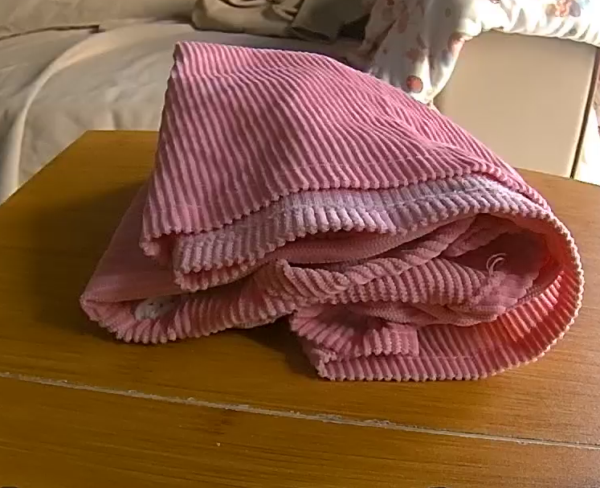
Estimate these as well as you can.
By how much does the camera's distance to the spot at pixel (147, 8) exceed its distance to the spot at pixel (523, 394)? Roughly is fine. 1135 millimetres
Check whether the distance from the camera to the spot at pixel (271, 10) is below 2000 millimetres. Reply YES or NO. YES
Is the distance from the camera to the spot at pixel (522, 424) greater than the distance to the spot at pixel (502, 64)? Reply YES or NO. NO
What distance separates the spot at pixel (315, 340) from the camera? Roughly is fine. 204 millimetres
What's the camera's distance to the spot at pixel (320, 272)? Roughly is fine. 187 millimetres
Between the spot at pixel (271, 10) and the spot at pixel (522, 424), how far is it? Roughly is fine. 1171 millimetres
